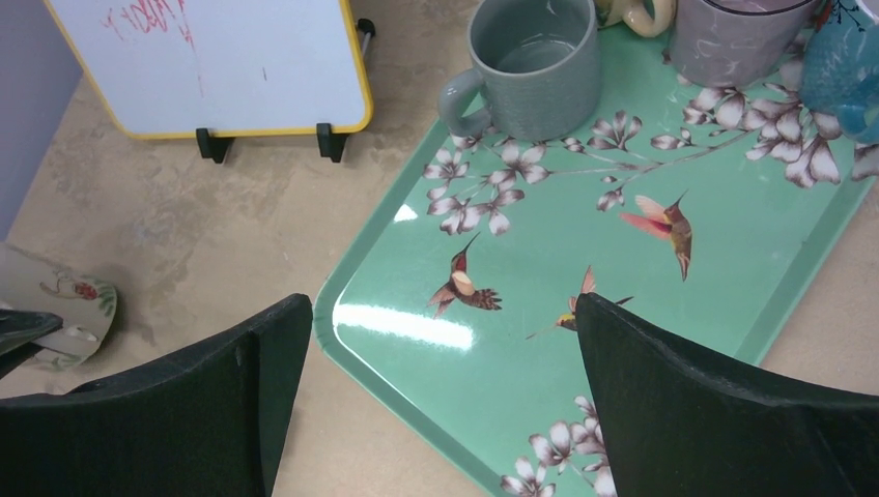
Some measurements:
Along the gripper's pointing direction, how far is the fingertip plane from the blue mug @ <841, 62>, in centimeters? 18.4 centimeters
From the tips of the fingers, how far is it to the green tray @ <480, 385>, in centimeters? 22.3 centimeters
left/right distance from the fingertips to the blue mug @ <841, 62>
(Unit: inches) Right by 9.6 inches
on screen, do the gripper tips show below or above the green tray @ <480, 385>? Above
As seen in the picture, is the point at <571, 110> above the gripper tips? Yes
